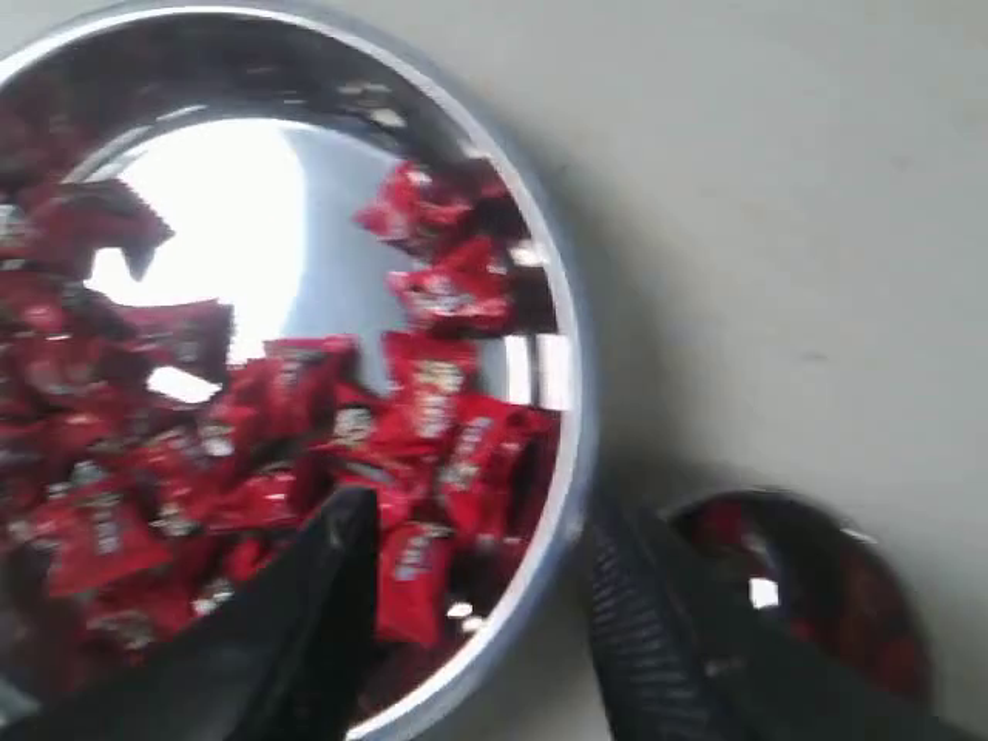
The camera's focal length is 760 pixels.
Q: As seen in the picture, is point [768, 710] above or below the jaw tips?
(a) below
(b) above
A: a
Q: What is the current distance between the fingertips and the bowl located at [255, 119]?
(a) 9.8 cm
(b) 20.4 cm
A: b
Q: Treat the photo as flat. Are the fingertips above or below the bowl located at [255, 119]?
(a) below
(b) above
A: a
